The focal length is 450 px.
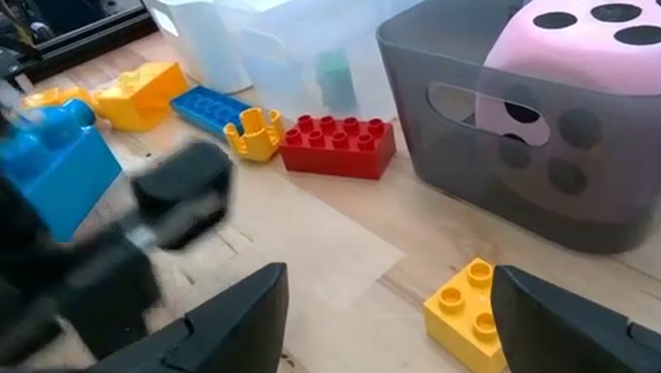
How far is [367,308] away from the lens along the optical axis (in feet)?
0.633

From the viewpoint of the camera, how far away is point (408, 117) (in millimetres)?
224

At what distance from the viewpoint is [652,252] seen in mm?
181

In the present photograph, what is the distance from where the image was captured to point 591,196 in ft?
0.546

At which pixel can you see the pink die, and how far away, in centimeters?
(609, 58), 15.3 centimeters

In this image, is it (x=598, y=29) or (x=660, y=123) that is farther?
(x=598, y=29)

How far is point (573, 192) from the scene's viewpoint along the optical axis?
17.0 centimetres

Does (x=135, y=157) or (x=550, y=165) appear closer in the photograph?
(x=550, y=165)

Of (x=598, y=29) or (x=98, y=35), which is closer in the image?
(x=598, y=29)

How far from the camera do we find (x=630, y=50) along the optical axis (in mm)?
150

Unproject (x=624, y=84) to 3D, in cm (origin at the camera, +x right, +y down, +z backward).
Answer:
(9.8, -3.4, -14.6)

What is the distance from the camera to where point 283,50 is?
0.275m

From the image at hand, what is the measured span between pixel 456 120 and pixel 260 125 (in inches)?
5.97

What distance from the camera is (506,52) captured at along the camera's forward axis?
0.594 ft

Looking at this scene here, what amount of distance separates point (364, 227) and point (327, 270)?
3.2 centimetres

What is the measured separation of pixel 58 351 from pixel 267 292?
0.181 metres

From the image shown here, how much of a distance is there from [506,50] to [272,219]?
14.6 centimetres

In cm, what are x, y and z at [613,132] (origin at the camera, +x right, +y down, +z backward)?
(9.2, -1.8, -14.3)
